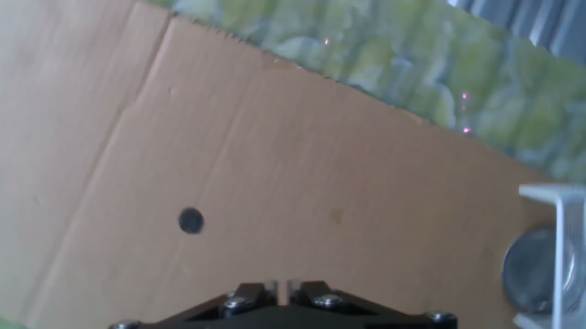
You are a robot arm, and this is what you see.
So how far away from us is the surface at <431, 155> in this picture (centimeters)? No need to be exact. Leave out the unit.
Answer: 42
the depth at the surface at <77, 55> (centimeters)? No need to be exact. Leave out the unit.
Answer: 39
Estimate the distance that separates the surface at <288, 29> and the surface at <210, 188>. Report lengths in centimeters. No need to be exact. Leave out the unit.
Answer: 15
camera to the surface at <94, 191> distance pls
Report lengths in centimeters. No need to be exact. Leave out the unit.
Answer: 39
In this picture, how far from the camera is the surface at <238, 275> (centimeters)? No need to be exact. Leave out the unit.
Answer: 41
